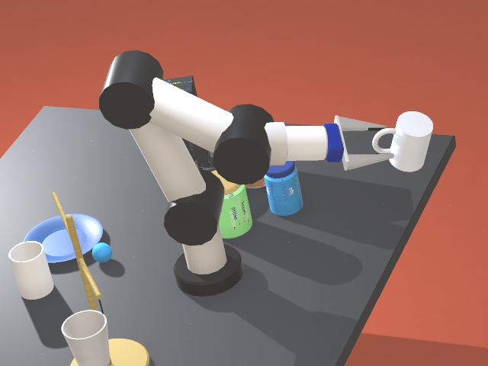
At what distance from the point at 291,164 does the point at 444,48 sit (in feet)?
6.070

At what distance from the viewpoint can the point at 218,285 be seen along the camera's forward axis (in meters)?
3.517

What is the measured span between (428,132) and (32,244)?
0.834 metres

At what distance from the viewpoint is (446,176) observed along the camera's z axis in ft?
15.958

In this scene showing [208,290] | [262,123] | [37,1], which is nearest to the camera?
[262,123]

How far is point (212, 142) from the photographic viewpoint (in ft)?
10.790

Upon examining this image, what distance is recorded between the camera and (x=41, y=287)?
360.8cm

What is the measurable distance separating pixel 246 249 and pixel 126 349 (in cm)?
36.1

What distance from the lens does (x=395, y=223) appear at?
11.892 feet

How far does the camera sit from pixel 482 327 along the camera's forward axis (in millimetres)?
4327

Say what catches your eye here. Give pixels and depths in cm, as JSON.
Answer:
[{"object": "jar", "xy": [284, 189], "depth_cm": 366.5}, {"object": "mug", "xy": [408, 141], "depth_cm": 331.9}]

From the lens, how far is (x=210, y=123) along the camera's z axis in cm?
328.4

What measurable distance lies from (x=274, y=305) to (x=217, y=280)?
12.2 centimetres

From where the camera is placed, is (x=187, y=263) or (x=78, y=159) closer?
(x=187, y=263)

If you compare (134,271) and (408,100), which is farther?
(408,100)

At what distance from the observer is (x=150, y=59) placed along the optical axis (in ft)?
11.037

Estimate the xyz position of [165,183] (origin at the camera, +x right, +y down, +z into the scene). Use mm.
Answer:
(-145, 1, 3423)

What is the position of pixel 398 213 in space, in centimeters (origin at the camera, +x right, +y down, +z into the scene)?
(30.6, 6.1, 365.0)
